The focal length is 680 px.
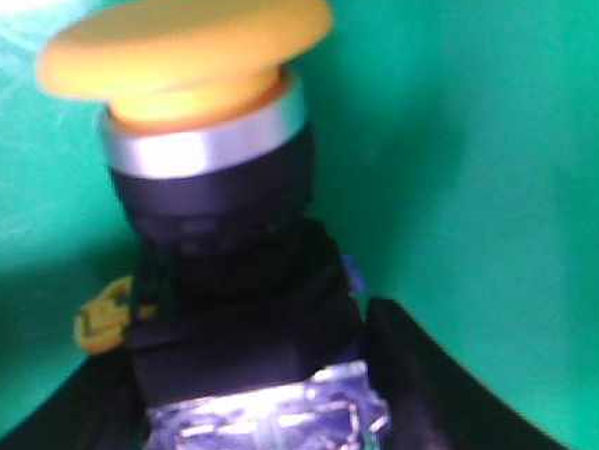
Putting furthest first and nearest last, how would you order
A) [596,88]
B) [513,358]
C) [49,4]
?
[513,358] → [596,88] → [49,4]

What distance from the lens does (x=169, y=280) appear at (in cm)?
10.2

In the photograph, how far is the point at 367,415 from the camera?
0.346 feet

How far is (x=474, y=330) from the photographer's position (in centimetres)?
14.3

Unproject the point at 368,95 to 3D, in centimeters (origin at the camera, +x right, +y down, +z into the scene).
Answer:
(1.2, -2.2, 11.8)

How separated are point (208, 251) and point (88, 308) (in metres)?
0.026

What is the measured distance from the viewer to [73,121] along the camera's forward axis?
0.111 meters

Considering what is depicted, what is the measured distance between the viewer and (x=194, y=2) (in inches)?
3.63

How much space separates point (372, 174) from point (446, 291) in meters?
0.030

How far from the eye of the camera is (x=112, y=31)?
86 millimetres

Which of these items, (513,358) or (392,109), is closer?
(392,109)

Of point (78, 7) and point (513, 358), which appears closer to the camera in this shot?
point (78, 7)

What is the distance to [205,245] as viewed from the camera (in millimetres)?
91

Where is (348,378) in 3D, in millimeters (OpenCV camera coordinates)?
(7, 22, 103)

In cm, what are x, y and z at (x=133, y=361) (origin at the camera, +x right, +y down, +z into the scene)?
(-2.3, 1.9, 9.5)

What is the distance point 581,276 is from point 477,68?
49mm

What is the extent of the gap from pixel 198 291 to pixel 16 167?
42 millimetres

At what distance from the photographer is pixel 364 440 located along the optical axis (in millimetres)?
107

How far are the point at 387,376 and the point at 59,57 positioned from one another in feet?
0.208

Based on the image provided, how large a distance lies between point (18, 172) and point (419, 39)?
7.1 centimetres

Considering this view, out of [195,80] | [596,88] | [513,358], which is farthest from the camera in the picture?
[513,358]

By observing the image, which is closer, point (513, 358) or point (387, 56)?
point (387, 56)

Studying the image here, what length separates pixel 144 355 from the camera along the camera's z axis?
9.6 centimetres
